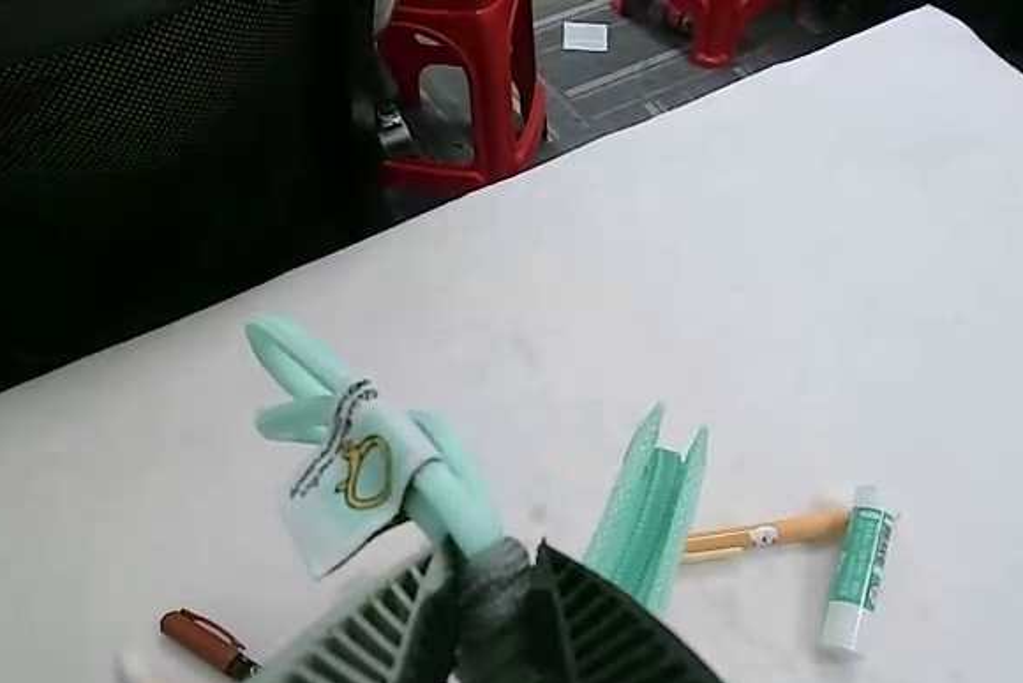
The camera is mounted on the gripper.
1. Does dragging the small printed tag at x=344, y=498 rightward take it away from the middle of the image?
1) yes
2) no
2) no
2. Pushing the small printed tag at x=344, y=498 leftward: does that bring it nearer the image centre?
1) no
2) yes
1) no
